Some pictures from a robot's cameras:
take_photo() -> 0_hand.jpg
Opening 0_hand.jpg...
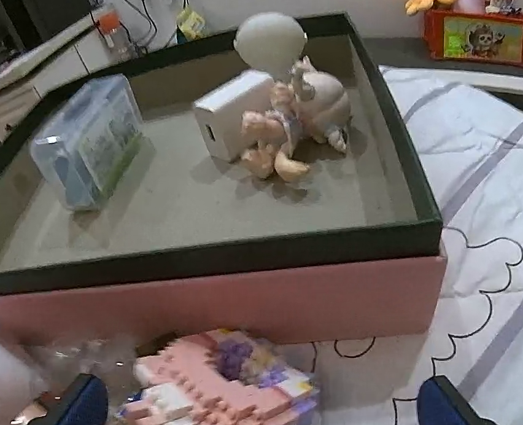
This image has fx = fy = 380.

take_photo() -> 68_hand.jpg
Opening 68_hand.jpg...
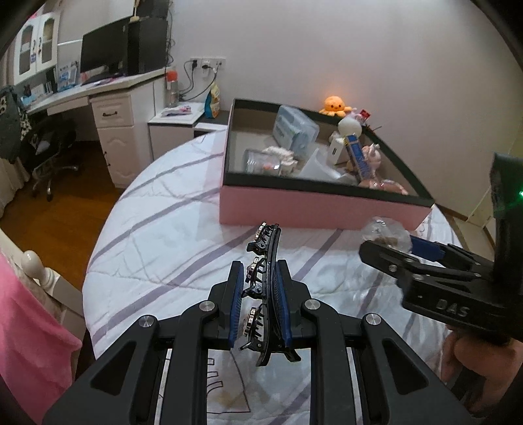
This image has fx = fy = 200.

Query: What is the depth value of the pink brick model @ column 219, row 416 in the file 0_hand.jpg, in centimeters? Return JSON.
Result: {"answer_cm": 9}
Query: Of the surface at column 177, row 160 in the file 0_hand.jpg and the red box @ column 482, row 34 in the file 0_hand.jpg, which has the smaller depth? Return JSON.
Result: {"answer": "surface at column 177, row 160 in the file 0_hand.jpg"}
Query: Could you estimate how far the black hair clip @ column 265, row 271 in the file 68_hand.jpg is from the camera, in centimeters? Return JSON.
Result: {"answer_cm": 11}
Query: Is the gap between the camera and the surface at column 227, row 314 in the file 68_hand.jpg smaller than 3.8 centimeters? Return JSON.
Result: {"answer": false}
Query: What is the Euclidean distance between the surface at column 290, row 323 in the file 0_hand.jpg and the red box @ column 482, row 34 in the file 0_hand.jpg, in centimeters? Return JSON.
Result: {"answer_cm": 110}
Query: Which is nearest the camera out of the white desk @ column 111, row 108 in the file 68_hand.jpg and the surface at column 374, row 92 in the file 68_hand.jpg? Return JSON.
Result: {"answer": "white desk @ column 111, row 108 in the file 68_hand.jpg"}
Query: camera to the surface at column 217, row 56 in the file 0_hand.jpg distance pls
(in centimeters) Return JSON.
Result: {"answer_cm": 28}
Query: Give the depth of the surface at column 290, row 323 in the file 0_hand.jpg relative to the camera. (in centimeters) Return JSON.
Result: {"answer_cm": 13}
